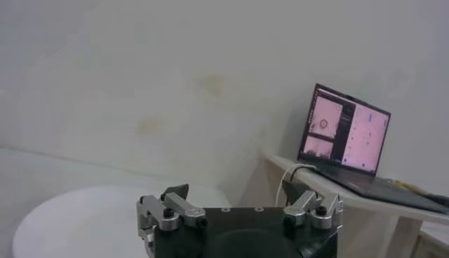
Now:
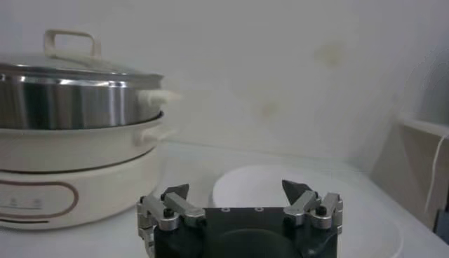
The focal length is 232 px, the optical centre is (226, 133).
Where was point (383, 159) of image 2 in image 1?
[249, 188]
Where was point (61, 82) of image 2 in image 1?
out of view
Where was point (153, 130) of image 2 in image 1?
out of view
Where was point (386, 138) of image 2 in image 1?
[252, 169]
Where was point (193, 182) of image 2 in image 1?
[12, 205]
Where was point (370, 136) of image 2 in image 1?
[239, 166]
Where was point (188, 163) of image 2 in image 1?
[21, 180]
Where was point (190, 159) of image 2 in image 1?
[29, 174]
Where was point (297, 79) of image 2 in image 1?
[178, 103]
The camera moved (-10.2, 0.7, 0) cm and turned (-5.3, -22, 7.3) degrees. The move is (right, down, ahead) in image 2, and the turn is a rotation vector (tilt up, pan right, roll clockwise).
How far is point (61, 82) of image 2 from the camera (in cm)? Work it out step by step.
Match in image 1: out of view, so can't triangulate
Estimated depth ≈ 27.6 cm
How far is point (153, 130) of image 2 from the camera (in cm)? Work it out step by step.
Match in image 1: out of view, so can't triangulate
Estimated depth ≈ 37.1 cm
